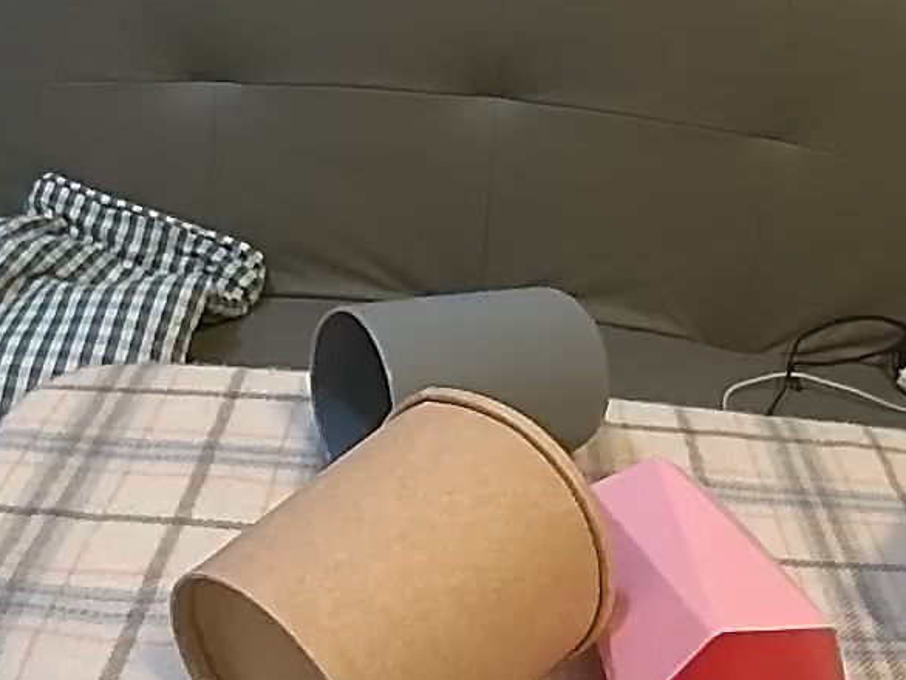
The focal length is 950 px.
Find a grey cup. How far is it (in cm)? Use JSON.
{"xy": [464, 360], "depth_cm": 32.9}
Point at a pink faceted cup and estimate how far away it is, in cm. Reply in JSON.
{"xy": [704, 645], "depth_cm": 21.6}
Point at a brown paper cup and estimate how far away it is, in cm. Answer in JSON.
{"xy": [398, 608], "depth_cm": 20.7}
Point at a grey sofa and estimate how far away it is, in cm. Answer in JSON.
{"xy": [490, 121], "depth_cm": 90.6}
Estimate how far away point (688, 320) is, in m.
0.96
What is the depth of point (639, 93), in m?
0.87
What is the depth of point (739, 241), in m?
0.92
